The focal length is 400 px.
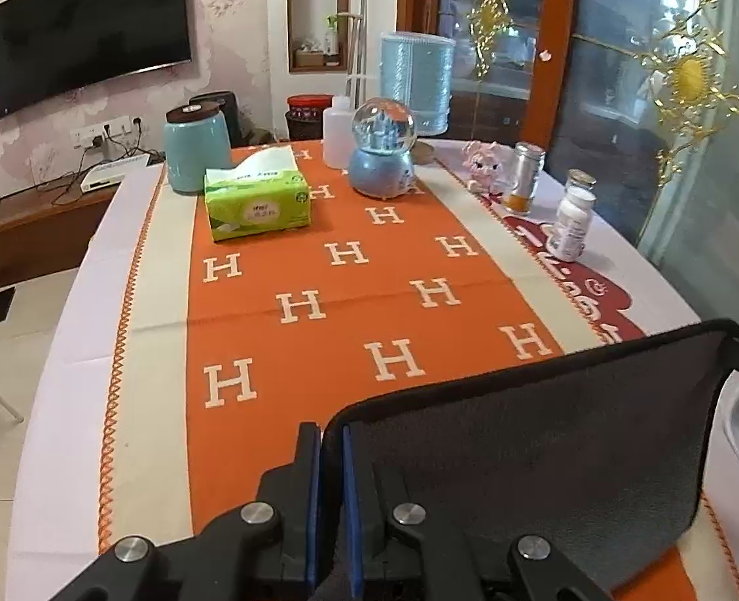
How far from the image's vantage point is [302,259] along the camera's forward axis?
478 millimetres

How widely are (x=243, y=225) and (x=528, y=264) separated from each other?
378 mm

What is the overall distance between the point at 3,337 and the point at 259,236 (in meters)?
1.671

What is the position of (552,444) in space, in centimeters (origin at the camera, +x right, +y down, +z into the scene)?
(7.2, 5.3, 13.6)

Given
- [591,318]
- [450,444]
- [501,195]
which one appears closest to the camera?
[450,444]

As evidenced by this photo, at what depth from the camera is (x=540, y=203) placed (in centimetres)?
67.6

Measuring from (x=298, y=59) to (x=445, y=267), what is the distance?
67.44 inches

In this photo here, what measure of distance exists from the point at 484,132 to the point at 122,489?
1.240m

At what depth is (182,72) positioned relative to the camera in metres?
1.582

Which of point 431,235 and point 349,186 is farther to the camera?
point 349,186

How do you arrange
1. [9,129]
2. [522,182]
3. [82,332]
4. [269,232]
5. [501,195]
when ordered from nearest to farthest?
[82,332]
[269,232]
[522,182]
[501,195]
[9,129]

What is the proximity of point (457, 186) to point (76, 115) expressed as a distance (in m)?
1.940

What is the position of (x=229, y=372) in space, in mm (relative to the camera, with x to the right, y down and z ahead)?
(-125, 64, 341)

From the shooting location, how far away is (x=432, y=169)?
0.728 meters

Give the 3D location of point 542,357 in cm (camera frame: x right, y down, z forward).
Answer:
(18.2, 5.6, 39.0)

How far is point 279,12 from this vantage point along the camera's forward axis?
1.479 m

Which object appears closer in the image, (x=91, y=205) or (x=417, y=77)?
(x=417, y=77)

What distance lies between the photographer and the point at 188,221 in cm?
53.5

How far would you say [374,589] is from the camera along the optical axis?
0.058m

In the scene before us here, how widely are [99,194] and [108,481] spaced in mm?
1677

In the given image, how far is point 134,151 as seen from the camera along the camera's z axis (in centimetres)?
171.9

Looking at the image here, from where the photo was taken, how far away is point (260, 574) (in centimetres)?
5.8

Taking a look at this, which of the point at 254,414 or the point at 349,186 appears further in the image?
the point at 349,186
